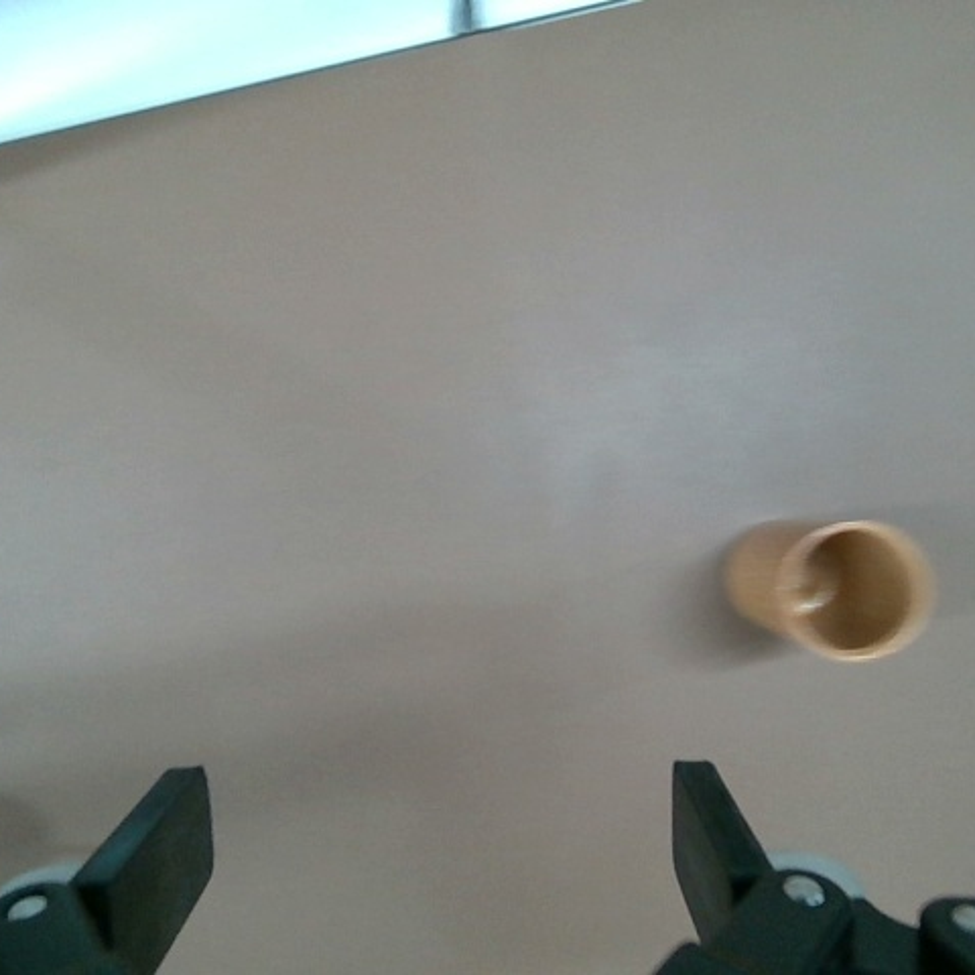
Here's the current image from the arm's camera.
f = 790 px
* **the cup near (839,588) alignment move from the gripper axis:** 0.248 metres right and 0.049 metres down
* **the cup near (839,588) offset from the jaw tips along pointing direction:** 0.362 metres
